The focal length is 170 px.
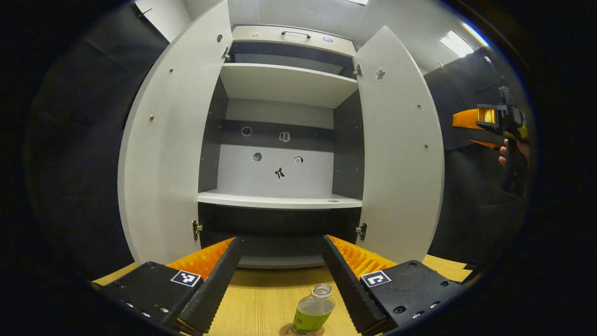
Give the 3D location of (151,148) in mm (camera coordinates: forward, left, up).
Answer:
(158, 192, 29)

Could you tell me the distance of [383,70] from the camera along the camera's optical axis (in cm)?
36.7

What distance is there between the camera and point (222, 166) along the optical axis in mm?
645

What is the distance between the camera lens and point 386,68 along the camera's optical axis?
14.06 inches

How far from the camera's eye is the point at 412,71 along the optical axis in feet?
0.863

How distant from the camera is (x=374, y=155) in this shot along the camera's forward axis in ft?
1.472

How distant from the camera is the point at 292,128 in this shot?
71.5 cm

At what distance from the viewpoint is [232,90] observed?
57.7cm

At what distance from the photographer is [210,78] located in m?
0.339

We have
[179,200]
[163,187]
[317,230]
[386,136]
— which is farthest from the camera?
[317,230]

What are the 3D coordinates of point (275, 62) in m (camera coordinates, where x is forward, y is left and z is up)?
(0.594, 0.090, 0.511)

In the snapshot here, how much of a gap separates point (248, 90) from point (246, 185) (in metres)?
0.441

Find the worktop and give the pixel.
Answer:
[252, 304]

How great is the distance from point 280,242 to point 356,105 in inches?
25.37

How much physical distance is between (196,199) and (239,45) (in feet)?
2.067

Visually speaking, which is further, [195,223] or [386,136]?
[386,136]

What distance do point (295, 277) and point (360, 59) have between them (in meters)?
0.943

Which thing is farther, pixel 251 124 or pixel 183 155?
pixel 251 124
